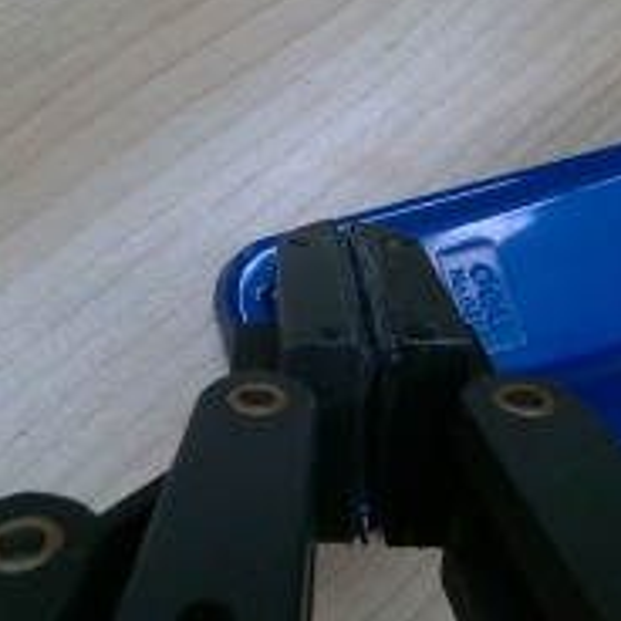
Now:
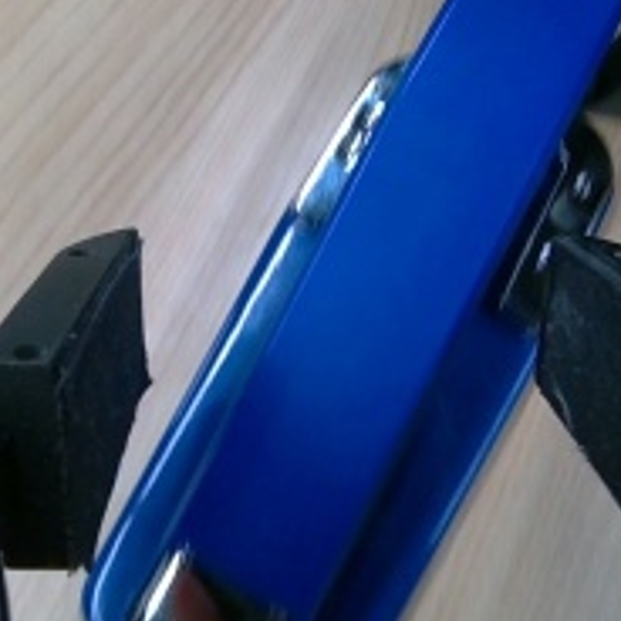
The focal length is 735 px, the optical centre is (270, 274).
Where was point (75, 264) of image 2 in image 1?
on the gripper
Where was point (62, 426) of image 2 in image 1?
on the gripper
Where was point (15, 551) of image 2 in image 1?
on the gripper
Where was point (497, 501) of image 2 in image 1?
out of view
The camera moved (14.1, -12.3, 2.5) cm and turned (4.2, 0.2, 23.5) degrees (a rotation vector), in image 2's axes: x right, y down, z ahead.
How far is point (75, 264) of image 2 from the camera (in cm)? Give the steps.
In image 1: it moves with the camera, so can't triangulate
Estimated depth ≈ 8.6 cm
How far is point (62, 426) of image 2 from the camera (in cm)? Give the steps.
In image 1: it moves with the camera, so can't triangulate
Estimated depth ≈ 6.8 cm
